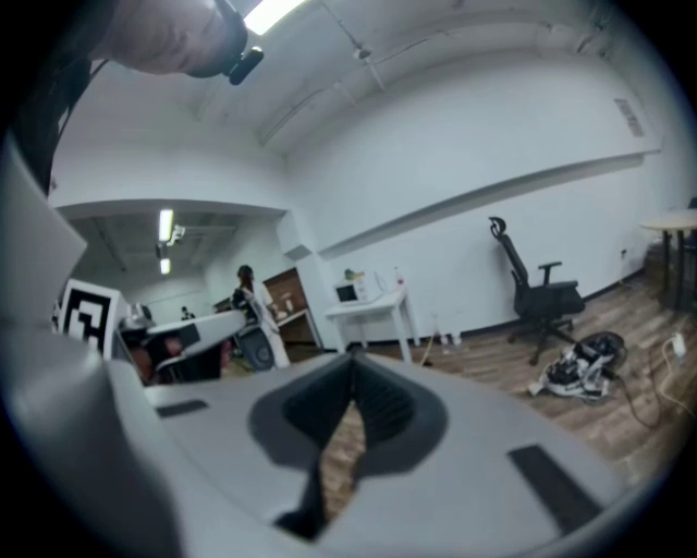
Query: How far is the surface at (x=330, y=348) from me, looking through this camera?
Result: 2.370 metres
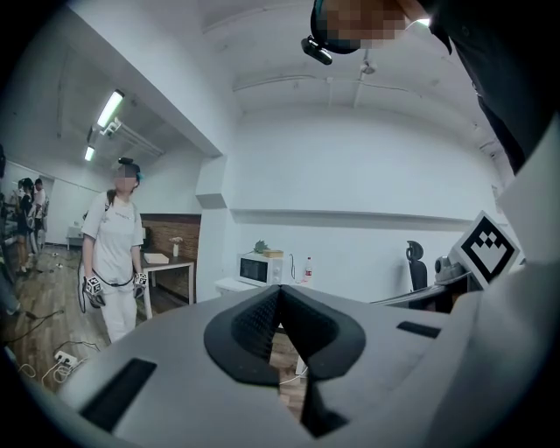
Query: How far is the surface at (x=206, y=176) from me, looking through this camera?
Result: 1.516 metres
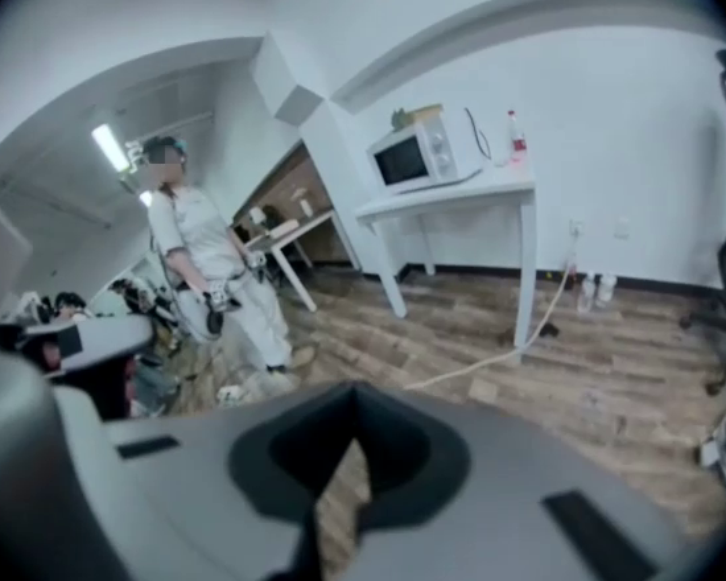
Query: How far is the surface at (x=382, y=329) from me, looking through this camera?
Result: 1.360 metres
